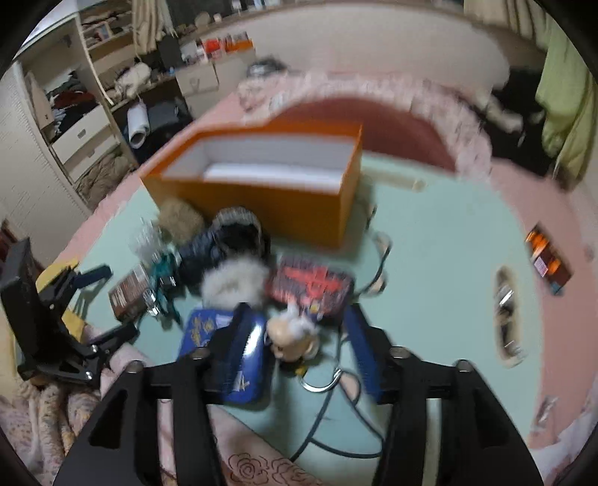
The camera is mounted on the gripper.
Relative to the camera, the surface at column 224, row 434 sits at a depth of 11.0 centimetres.
The range from the camera to the surface at column 347, row 255 is 20.5 centimetres.
The camera is separated from the surface at column 358, row 127 by 22.5 centimetres.
Between the surface at column 414, row 83 and the surface at column 418, row 289, the one more in the foreground is the surface at column 418, row 289.
Seen from the camera, the surface at column 339, row 212 lies at a depth of 17.0 centimetres.
The image puts the surface at column 277, row 366 at a depth of 15.1 centimetres.
